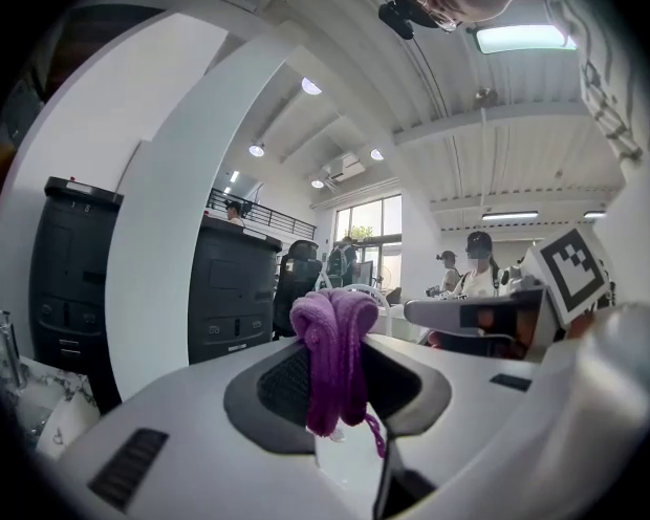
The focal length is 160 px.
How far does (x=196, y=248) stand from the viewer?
0.545 m

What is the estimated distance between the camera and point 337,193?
6.312 meters

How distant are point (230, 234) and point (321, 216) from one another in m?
6.852

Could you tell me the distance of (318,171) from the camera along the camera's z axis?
6.029 m

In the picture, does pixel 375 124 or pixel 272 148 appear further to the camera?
pixel 272 148

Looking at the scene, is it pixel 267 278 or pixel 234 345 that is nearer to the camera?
pixel 234 345

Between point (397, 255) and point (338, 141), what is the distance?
14.395ft

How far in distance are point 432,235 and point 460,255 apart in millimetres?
1030

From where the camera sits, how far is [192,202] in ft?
1.041

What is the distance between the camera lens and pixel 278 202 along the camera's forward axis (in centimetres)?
617.6

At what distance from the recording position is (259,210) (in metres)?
5.726

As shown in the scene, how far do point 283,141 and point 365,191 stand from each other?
3499 millimetres

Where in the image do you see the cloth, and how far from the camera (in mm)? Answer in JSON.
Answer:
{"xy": [336, 353], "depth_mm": 87}

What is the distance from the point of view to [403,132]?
55.85 inches

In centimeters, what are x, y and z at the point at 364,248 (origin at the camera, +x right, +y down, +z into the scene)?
(154.4, -43.4, 609.7)

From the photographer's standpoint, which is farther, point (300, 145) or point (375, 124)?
point (300, 145)

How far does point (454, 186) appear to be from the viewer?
2136 millimetres

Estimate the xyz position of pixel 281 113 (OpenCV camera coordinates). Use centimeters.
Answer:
(-132.5, -433.1, 361.7)
